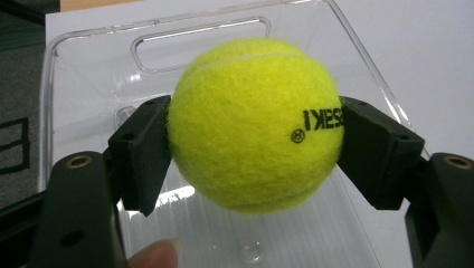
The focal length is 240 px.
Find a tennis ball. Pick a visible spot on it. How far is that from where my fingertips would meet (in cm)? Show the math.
Where the fingertips would meet: at (247, 123), depth ≈ 10.8 cm
Tennis ball: at (255, 128), depth ≈ 7.8 cm
Forward = object depth - fingertip depth = 7.8 - 10.8 = -3.0 cm
Right of the fingertips ≈ 0.1 cm
Down from the fingertips ≈ 0.3 cm
Total distance = sqrt(forward^2 + right^2 + down^2) = sqrt((-3.0)^2 + 0.1^2 + 0.3^2) = 3.0 cm
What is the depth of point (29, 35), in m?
1.026
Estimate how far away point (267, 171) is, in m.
0.080
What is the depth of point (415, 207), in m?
0.073
